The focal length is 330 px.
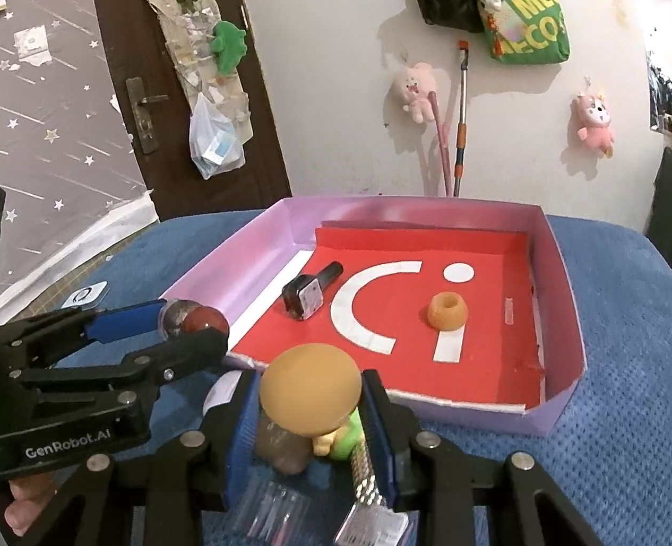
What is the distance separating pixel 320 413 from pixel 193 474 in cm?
5.3

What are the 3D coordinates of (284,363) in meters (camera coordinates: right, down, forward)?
(-0.019, 0.034, 0.117)

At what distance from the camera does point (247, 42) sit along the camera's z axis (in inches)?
46.48

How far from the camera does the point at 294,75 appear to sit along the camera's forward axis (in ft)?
4.219

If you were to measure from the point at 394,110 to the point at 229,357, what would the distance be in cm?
130.9

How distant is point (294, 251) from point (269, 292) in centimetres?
9.1

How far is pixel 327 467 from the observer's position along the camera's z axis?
0.591 feet

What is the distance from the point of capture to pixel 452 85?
1.089 meters

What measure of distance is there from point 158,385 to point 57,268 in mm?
744

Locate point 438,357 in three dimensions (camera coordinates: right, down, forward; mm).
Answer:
(81, 65, 241)

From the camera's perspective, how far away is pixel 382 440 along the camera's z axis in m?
0.076

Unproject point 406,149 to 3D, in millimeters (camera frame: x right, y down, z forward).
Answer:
(313, -542, 1335)

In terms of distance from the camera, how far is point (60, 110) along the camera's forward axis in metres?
0.502

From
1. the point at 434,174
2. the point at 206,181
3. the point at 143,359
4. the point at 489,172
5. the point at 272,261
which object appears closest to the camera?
the point at 143,359

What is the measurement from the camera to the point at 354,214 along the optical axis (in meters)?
0.389

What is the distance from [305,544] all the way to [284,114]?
1601 mm

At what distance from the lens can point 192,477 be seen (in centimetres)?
5.9

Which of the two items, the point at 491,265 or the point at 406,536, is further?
the point at 491,265

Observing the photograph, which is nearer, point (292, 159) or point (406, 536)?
point (406, 536)

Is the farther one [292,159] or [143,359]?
[292,159]

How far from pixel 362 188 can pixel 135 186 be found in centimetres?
103.3

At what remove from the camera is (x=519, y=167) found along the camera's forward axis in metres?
1.167

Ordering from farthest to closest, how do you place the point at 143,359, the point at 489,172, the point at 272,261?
the point at 489,172 → the point at 272,261 → the point at 143,359
